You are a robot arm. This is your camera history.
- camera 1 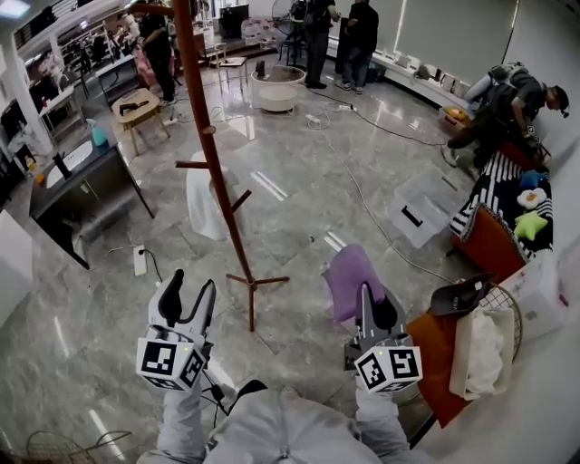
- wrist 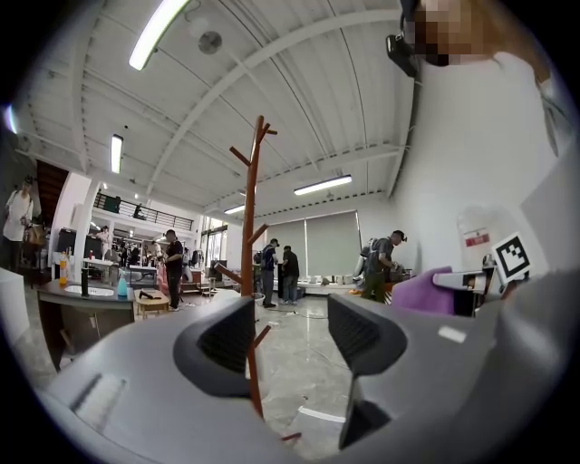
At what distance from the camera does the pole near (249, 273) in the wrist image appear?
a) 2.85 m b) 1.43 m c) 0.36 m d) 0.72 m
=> c
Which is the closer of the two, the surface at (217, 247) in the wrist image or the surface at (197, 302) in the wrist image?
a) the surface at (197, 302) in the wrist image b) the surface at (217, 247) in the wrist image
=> a
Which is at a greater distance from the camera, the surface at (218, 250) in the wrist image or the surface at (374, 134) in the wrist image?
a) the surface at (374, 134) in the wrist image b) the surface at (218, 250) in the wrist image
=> b
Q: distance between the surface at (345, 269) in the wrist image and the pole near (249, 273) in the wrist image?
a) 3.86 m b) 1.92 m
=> a
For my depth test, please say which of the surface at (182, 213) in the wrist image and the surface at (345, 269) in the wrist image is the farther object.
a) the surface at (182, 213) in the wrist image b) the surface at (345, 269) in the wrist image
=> a
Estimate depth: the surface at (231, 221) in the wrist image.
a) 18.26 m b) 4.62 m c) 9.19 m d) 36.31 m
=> b
